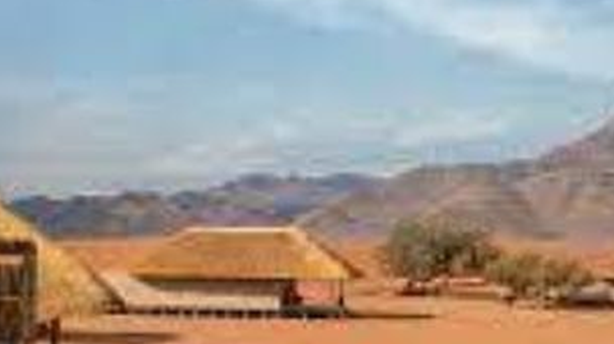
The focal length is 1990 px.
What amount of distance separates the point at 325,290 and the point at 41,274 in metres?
54.0

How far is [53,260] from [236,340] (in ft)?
62.7

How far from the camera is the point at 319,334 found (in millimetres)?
48381

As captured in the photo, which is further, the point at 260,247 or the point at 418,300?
the point at 418,300

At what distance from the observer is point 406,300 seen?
7416 cm

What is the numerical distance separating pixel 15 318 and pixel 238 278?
2983 centimetres

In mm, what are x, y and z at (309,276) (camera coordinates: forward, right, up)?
(54001, 55, -2827)

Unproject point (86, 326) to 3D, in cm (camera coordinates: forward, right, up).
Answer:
(4810, -533, -374)

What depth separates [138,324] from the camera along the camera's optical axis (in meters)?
50.9

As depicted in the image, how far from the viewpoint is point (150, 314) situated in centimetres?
5621

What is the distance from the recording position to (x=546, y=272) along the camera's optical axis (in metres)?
76.6

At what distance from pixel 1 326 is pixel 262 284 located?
100 ft

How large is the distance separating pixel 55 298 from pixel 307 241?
102 ft

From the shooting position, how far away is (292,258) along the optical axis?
2164 inches

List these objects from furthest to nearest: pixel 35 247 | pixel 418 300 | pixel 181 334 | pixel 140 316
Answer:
1. pixel 418 300
2. pixel 140 316
3. pixel 181 334
4. pixel 35 247

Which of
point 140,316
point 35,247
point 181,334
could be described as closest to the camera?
point 35,247

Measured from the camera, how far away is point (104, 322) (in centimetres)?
5035

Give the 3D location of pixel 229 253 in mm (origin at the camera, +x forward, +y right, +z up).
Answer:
(55693, -2154, -2294)

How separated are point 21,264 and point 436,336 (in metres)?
24.8

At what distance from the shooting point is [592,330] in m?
52.7

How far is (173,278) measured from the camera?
2208 inches

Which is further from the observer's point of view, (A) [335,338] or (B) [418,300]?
(B) [418,300]

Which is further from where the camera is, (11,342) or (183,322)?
(183,322)
